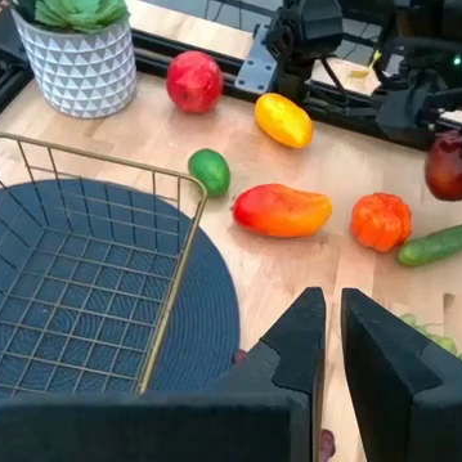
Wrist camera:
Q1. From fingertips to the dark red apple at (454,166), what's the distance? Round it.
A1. about 44 cm

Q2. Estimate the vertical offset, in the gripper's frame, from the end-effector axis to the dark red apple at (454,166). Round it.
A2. down 4 cm

